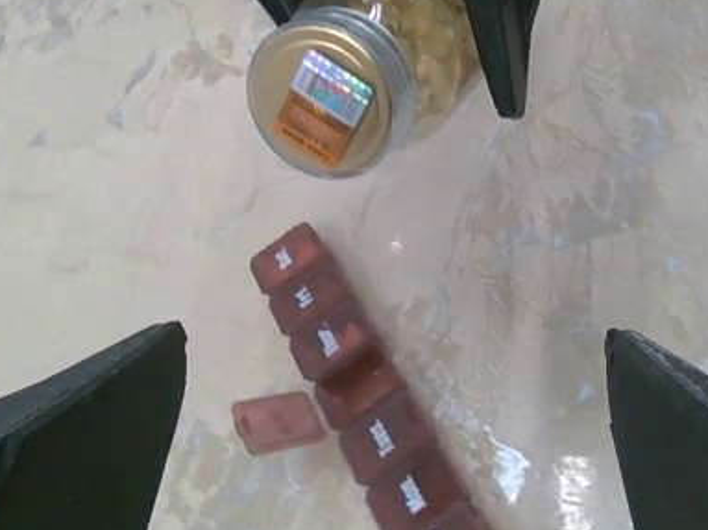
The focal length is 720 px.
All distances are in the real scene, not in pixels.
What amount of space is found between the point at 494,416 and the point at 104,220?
30.1cm

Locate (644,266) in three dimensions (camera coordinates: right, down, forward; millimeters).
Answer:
(135, 1, 322)

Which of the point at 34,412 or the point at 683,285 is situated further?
the point at 683,285

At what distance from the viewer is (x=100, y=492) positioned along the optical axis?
0.380 feet

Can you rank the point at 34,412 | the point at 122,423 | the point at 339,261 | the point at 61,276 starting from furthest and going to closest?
the point at 61,276, the point at 339,261, the point at 122,423, the point at 34,412

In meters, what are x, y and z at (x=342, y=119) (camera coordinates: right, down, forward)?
(-0.002, -0.035, 0.171)

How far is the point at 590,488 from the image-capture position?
29.4cm

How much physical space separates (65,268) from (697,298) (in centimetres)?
38.6

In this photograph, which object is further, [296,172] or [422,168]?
[296,172]

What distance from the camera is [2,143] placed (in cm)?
58.6

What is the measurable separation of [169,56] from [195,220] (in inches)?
6.25

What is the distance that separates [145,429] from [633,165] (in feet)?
0.945

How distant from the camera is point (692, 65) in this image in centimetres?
35.4

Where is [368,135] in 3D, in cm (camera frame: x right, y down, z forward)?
(0.4, -3.1, 17.2)

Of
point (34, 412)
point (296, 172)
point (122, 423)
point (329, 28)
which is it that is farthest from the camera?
point (296, 172)

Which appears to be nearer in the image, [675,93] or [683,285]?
[683,285]

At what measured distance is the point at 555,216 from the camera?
0.353 metres

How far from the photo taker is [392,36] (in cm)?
17.0

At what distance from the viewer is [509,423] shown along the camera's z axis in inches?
12.61

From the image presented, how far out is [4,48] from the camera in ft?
2.133

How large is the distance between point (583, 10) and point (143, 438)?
36.4 cm

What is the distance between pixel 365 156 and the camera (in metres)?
0.175

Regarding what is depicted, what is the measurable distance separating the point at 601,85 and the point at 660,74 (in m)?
0.031
